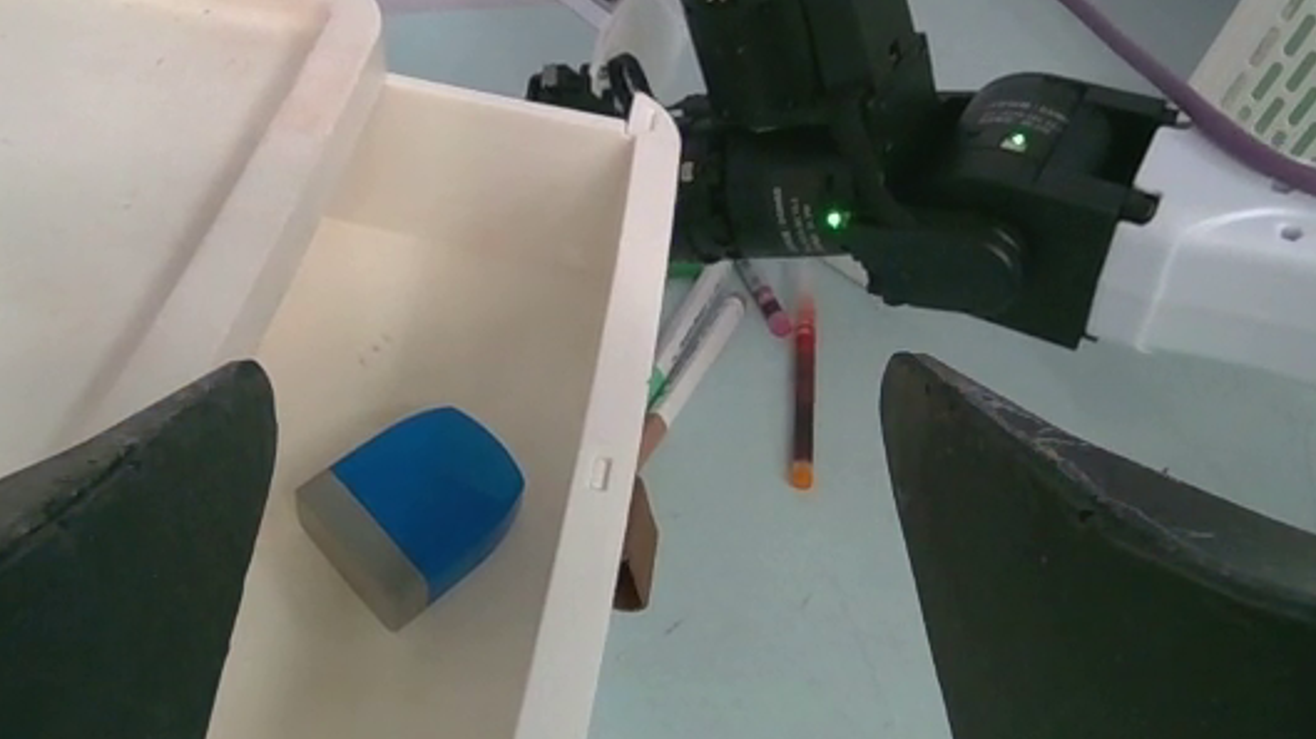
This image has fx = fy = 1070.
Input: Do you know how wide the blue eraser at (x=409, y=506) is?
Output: 0.054 meters
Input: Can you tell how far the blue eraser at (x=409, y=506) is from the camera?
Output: 0.281 meters
